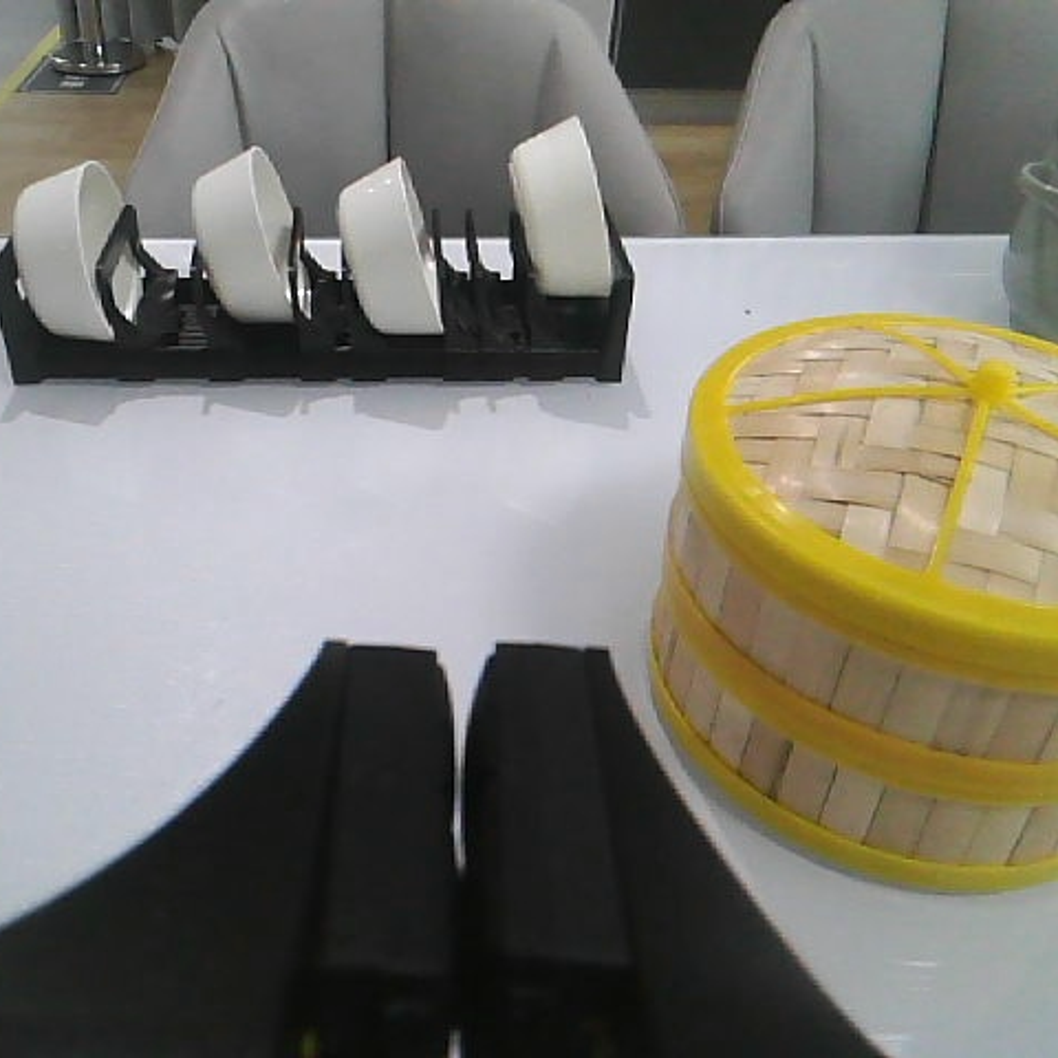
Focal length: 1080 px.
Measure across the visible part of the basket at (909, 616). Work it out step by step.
Actual span ≈ 24.5 cm
Edge pixels: (909, 316), (909, 882)
Span in the image = 882 - 316 = 566 px
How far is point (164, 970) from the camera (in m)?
0.07
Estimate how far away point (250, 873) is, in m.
0.07
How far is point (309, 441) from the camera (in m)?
0.67
